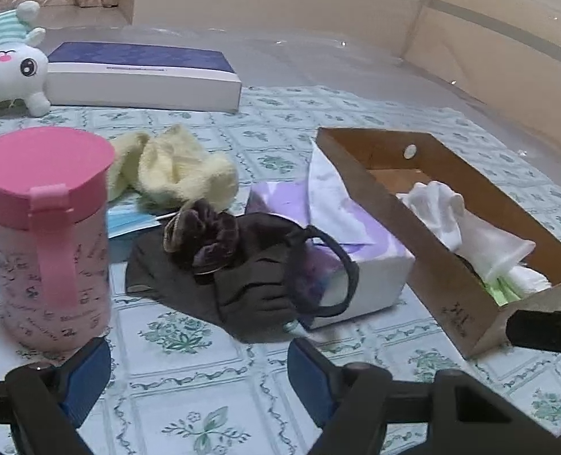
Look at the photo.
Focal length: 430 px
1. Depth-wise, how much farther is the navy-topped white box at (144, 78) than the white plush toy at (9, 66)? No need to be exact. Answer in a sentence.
In this image, the navy-topped white box at (144, 78) is behind the white plush toy at (9, 66) by roughly 13 cm.
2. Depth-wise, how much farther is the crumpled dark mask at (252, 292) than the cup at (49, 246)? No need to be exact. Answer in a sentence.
In this image, the crumpled dark mask at (252, 292) is behind the cup at (49, 246) by roughly 10 cm.
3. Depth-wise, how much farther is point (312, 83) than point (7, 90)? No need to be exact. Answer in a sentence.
In this image, point (312, 83) is behind point (7, 90) by roughly 47 cm.
